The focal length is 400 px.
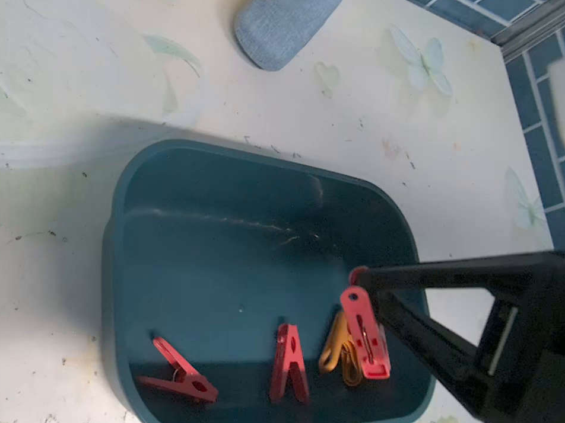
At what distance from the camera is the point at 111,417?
217 mm

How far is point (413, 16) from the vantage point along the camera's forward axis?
0.640 meters

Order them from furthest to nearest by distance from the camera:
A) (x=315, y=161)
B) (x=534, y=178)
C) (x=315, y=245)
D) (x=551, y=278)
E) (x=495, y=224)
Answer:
(x=534, y=178)
(x=495, y=224)
(x=315, y=161)
(x=315, y=245)
(x=551, y=278)

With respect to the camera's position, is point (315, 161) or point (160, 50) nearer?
point (160, 50)

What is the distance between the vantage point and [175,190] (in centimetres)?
27.9

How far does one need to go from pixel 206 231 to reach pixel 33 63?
16.8 centimetres

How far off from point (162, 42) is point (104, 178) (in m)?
0.136

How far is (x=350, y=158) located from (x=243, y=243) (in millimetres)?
178

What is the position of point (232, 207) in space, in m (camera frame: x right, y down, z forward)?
(-0.040, -0.003, 0.318)

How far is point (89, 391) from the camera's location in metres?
0.214

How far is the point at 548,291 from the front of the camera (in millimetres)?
178

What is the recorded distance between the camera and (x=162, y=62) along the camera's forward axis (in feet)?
1.100

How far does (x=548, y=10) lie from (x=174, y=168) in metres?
0.721

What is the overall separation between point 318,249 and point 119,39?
23.5cm

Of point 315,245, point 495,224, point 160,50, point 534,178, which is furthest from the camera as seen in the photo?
point 534,178

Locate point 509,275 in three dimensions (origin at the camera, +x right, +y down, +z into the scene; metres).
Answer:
(0.086, 0.026, 0.192)

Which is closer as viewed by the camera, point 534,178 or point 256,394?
point 256,394

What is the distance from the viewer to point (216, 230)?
31.2 centimetres

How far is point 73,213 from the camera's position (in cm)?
24.3

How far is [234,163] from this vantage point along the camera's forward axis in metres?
0.271

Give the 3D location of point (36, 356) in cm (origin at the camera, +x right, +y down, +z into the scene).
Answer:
(-14.2, 7.9, 19.9)

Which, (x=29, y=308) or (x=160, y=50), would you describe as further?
(x=160, y=50)

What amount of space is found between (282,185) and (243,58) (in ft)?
0.496
